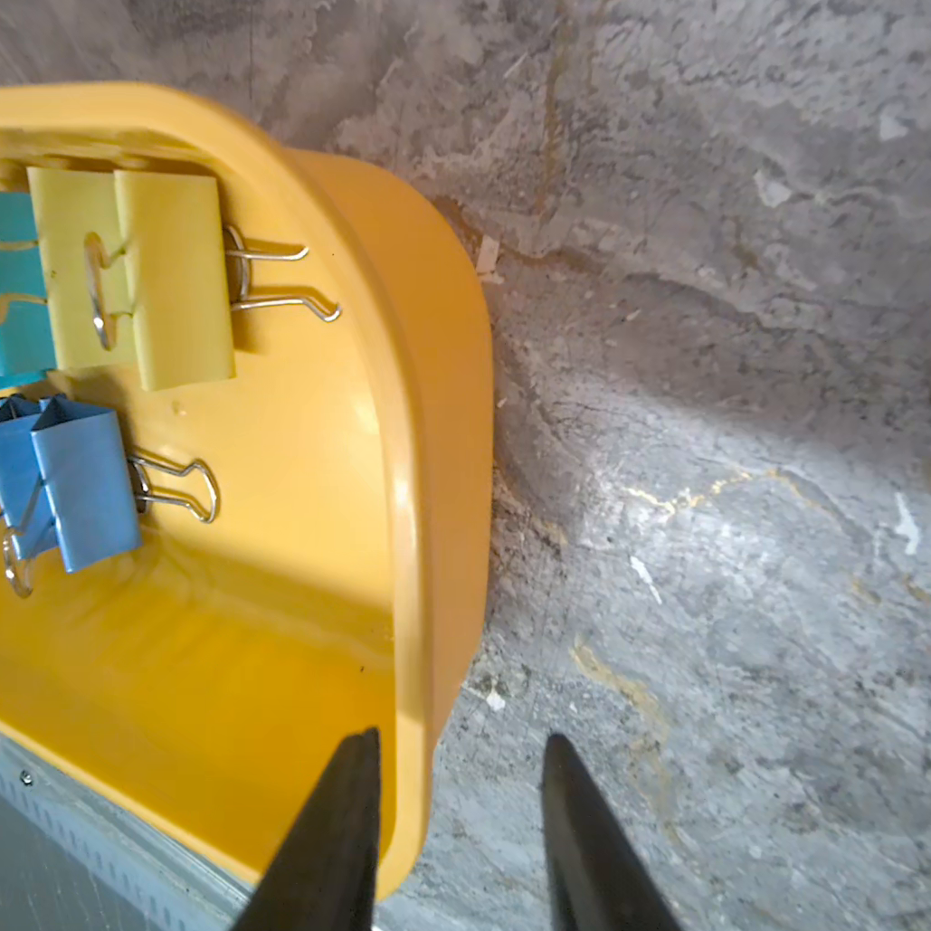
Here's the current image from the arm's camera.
(1) How much reach is still needed along the approach axis to get level with the shallow yellow plastic storage tray at pixel (184, 669) (metres)? A rough figure will do.
Solution: Around 0.08 metres to go.
(2) Could you tell me how far to the left or right the blue clip at pixel (3, 262) is from the fingers (metres)? A rough figure will do.
Solution: That's 0.13 metres left.
(3) What's the camera depth reading for the blue clip at pixel (3, 262) (metres)? A rough figure will do.
Solution: Roughly 0.18 metres from the viewpoint.
(4) Give the up/down error between the gripper's forward axis and the blue clip at pixel (3, 262), measured in the wrist camera view. I need it in metres. A rough figure will do.
Solution: Jog 0.05 metres up.
(5) what's the side-to-side gap from the fingers to the shallow yellow plastic storage tray at pixel (184, 669)
I need it in metres. A rough figure will do.
Solution: Approximately 0.09 metres left.
